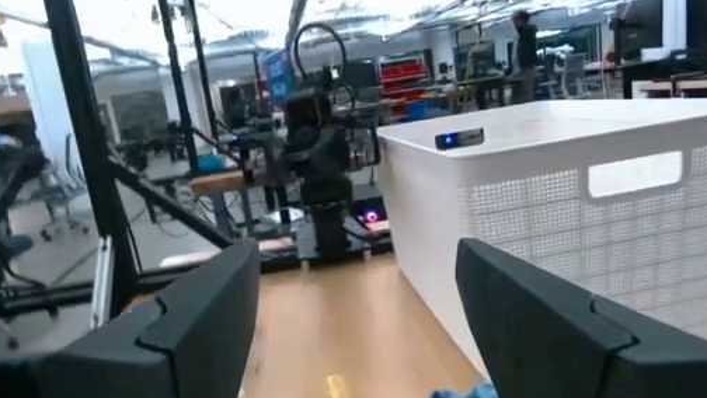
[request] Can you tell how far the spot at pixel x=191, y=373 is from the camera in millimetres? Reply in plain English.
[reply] The image puts the spot at pixel x=191, y=373 at a depth of 64 mm.
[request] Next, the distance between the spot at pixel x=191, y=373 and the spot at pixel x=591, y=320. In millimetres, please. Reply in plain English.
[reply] The straight-line distance between the spot at pixel x=191, y=373 and the spot at pixel x=591, y=320 is 58 mm.
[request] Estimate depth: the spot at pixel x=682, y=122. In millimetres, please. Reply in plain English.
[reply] The camera is separated from the spot at pixel x=682, y=122 by 359 mm.
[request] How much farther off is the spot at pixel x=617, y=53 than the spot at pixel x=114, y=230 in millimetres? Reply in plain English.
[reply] The range offset of the spot at pixel x=617, y=53 beyond the spot at pixel x=114, y=230 is 3220 mm.
